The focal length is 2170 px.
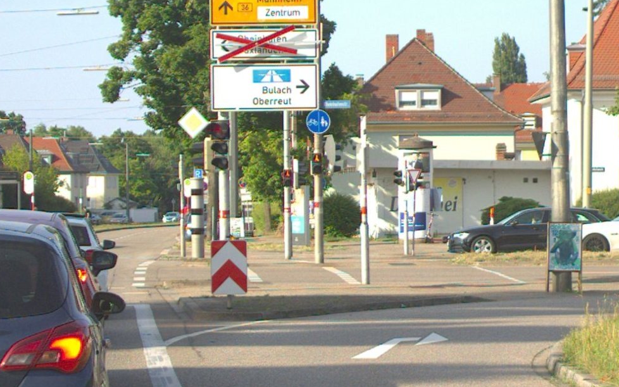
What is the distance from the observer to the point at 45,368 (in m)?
9.94

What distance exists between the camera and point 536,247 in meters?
55.0

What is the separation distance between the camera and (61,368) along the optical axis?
9.95 metres

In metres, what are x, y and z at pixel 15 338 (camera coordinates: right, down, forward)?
(-1.33, 0.65, 9.91)

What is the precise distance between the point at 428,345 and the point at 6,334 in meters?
15.4

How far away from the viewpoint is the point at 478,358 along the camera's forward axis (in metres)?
22.9

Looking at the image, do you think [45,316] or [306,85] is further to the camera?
[306,85]

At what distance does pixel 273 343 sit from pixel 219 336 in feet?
4.58

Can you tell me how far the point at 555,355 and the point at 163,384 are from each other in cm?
591

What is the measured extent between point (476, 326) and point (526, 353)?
16.1 feet

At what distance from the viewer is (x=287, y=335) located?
26.6 meters

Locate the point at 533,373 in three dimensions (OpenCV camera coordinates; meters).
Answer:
(2.15, 1.72, 20.83)

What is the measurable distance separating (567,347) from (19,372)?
51.5 ft

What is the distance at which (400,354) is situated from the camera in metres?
23.3

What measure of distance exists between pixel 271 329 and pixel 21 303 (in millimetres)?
17950

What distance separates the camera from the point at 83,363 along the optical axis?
1002 cm

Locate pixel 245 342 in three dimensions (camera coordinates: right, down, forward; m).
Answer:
(-0.74, 1.72, 25.24)

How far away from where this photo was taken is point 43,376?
9995mm

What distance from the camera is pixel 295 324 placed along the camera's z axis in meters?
28.8
